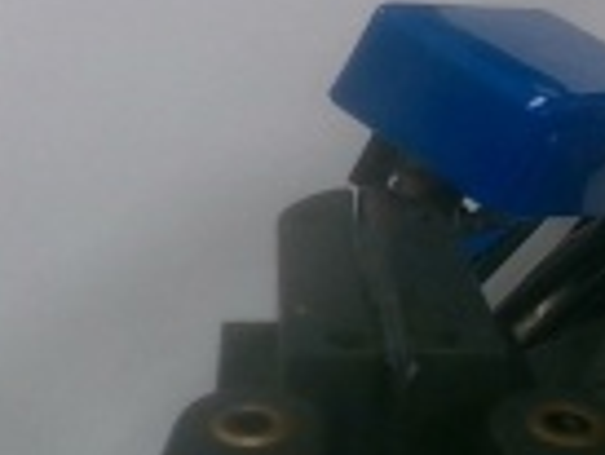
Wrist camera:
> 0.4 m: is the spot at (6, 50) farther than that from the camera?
No
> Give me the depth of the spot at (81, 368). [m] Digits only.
0.180
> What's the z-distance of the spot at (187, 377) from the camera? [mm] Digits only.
180
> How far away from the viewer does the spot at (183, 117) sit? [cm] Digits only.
22.8
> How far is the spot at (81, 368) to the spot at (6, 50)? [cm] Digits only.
10.0
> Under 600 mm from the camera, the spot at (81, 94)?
Yes
